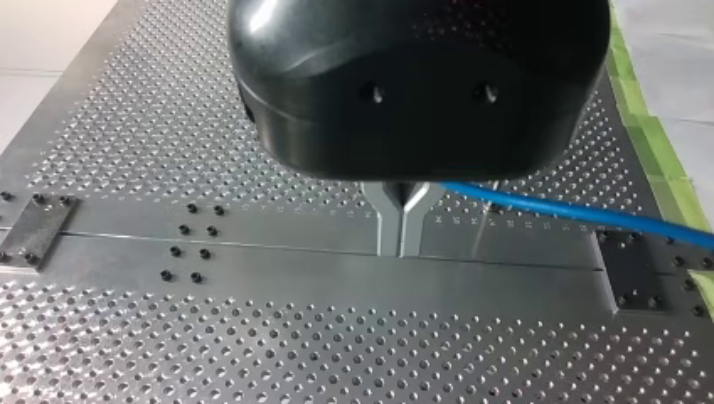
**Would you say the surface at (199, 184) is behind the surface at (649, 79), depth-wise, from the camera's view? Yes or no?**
no

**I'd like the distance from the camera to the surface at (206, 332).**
~47.9 cm

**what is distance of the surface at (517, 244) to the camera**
~55.5 cm

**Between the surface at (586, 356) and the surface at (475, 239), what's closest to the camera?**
the surface at (586, 356)

